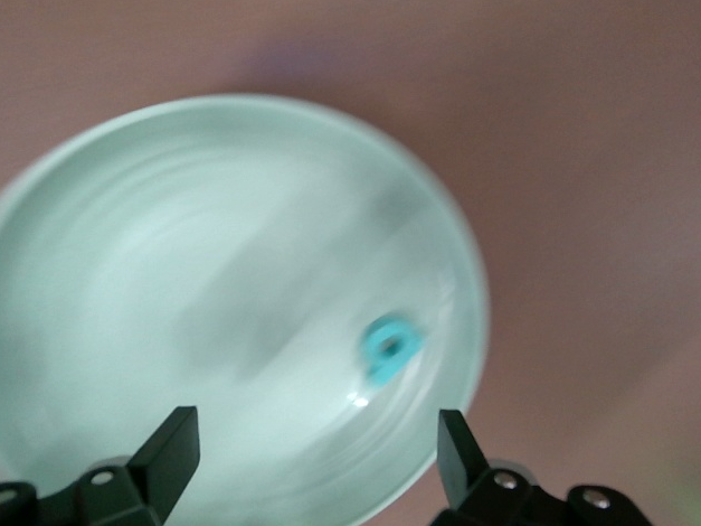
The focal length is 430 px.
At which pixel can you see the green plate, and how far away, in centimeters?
[158,273], 17.0 centimeters

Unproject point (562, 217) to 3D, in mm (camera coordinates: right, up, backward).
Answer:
(104, 22, -210)

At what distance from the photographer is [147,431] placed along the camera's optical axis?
7.33 inches

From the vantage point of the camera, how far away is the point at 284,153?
0.165 m

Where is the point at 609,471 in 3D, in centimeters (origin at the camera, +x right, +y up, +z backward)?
(16.5, -13.3, -27.3)

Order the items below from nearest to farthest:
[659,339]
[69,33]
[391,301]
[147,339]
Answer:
[69,33] → [147,339] → [391,301] → [659,339]

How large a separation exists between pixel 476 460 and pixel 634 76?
18.7 centimetres

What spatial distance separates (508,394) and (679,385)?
4.73 inches

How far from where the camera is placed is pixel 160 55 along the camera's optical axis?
0.154 metres

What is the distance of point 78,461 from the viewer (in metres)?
0.176

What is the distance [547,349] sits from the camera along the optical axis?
0.232 m

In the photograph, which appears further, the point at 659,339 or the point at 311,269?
the point at 659,339

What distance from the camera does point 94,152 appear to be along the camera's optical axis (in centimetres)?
13.9

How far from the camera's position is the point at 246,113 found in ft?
0.484

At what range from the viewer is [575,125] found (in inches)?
7.77

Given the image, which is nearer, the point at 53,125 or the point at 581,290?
the point at 53,125

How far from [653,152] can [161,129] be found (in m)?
0.223
